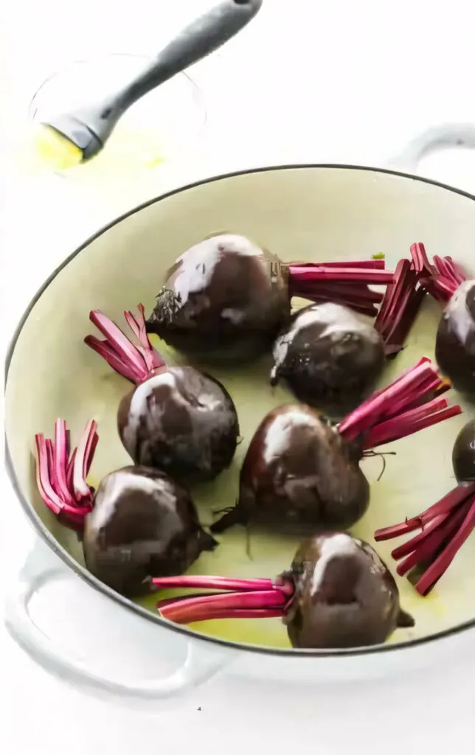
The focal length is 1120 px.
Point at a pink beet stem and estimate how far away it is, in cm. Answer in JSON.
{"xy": [223, 605], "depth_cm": 61.1}
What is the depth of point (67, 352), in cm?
73.4
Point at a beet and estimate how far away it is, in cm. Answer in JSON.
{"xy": [305, 595], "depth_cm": 60.2}
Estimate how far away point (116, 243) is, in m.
0.755
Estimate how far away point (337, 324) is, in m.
0.691
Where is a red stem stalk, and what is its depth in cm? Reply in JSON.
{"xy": [226, 601], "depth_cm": 61.1}
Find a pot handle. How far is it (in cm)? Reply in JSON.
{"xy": [80, 669], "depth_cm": 59.9}
